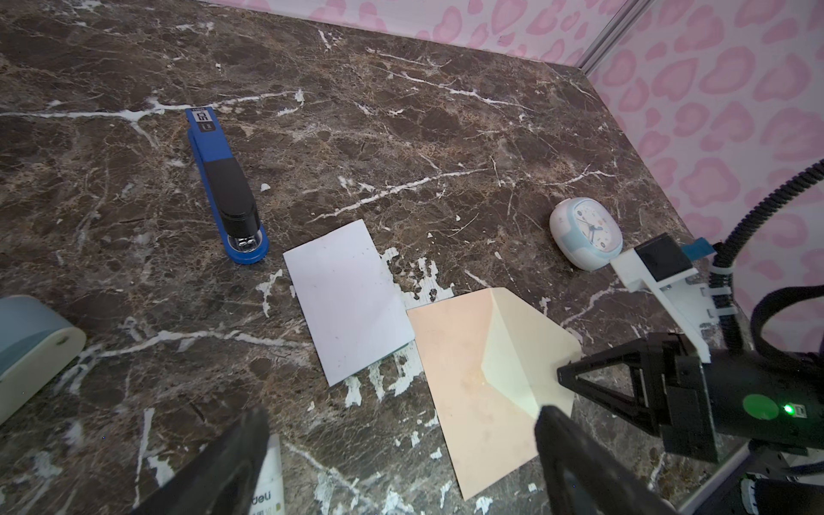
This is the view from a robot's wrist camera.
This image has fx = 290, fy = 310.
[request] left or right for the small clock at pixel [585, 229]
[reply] Right.
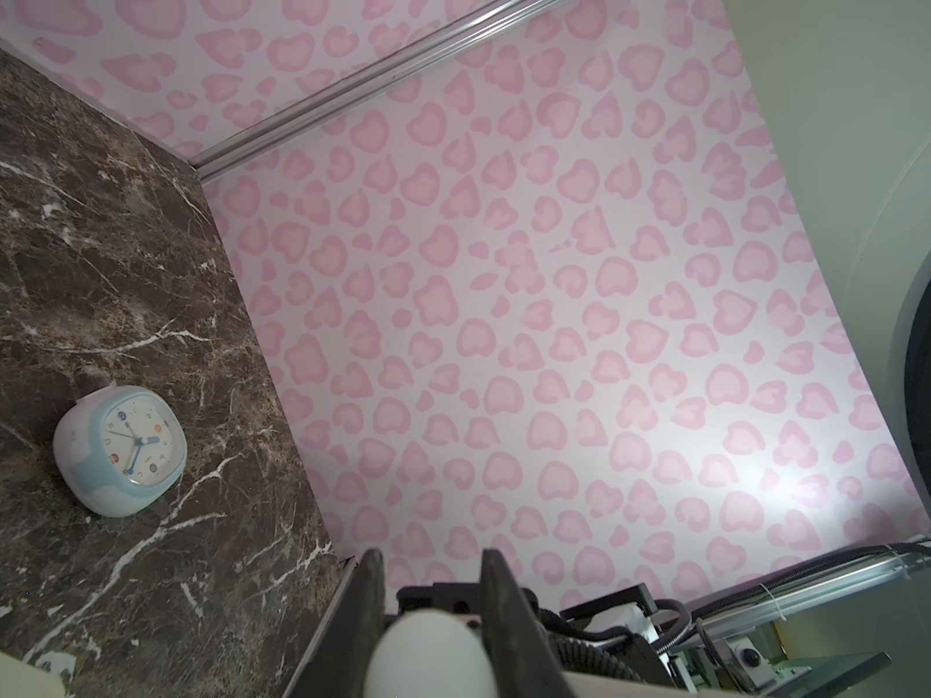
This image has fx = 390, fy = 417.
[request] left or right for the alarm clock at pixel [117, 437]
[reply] Left.
